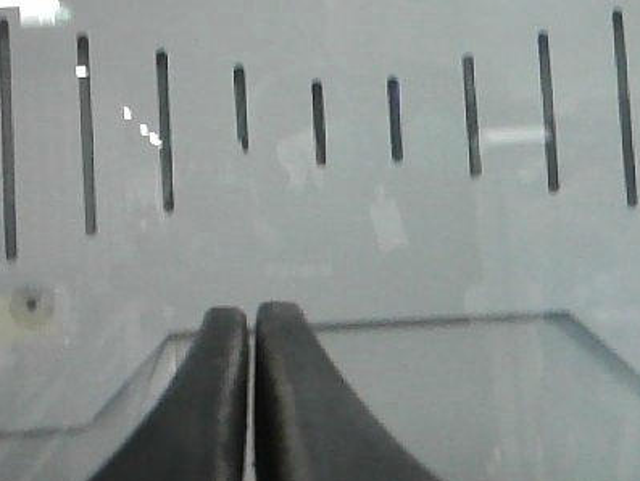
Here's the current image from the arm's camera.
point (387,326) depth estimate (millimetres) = 1018
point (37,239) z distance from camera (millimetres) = 951
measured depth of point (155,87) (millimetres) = 957
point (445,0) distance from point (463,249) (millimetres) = 315
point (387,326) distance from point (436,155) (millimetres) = 223
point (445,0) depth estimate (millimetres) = 996
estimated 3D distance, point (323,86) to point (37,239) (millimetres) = 403
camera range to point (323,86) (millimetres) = 982
